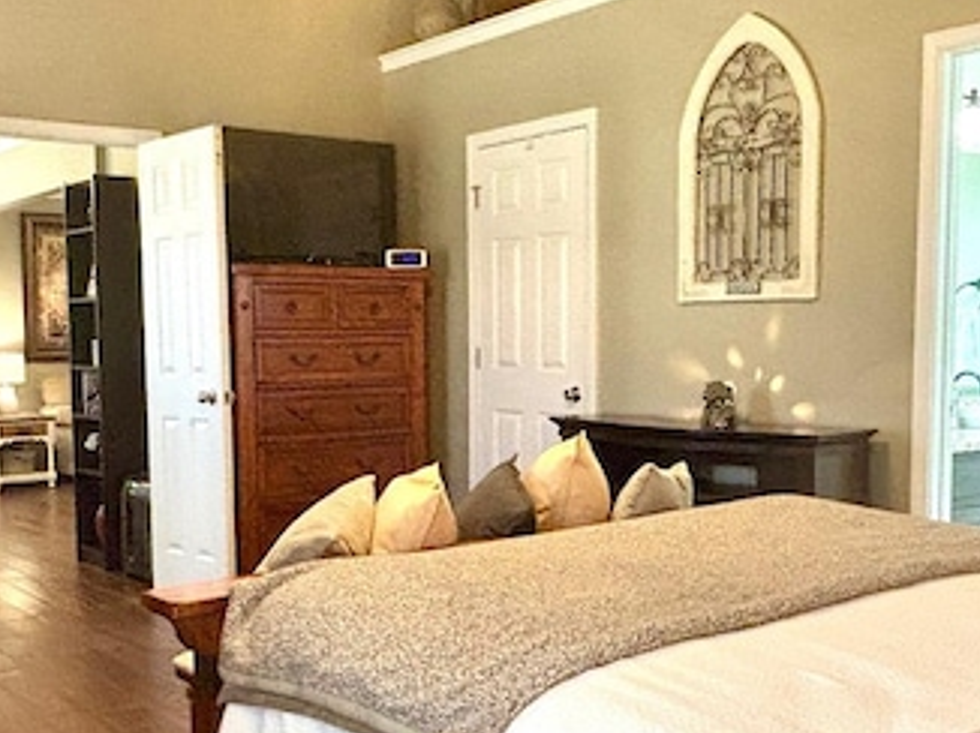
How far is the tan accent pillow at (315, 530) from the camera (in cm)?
225.6
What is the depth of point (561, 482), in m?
2.73
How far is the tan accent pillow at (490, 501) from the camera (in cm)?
258.6
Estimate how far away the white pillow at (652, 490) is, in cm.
282.6
